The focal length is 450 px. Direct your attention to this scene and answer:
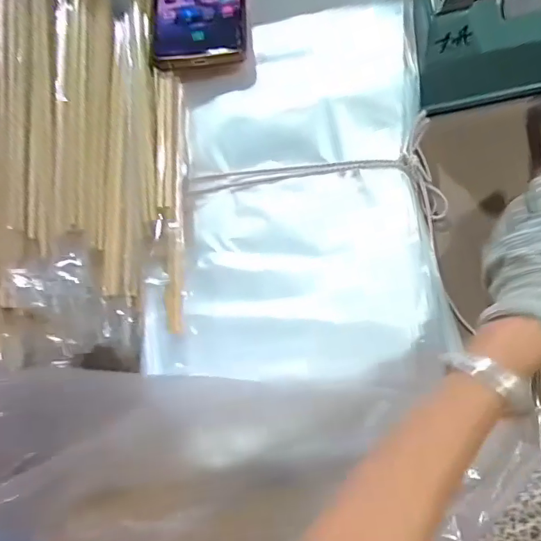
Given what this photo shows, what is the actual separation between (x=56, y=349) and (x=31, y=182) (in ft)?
0.443

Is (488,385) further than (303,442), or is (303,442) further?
(303,442)

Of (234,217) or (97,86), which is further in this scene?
(97,86)

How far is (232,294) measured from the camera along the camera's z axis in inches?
14.05

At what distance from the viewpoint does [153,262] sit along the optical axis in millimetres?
370

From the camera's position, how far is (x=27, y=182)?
0.400 metres

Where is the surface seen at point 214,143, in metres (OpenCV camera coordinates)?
(-0.043, -0.101, 0.398)

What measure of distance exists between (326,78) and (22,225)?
26.8 centimetres

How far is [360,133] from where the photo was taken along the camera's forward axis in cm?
36.9

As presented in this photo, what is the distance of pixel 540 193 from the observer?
0.299 metres

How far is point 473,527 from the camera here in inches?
9.76

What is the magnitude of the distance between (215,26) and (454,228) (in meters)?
0.259

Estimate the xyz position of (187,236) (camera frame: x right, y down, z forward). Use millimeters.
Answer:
(-63, -24, 375)

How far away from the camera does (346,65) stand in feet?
1.282

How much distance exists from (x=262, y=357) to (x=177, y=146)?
0.618ft

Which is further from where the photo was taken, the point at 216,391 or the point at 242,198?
the point at 242,198

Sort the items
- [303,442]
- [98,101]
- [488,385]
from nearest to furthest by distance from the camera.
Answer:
[488,385], [303,442], [98,101]

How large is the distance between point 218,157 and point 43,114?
0.145m

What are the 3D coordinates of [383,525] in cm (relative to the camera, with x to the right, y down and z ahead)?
(5.5, 12.5, 20.2)

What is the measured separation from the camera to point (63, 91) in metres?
0.422

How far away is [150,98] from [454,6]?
24.3cm

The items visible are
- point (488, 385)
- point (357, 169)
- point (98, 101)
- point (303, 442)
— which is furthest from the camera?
point (98, 101)

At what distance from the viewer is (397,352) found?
0.311 meters
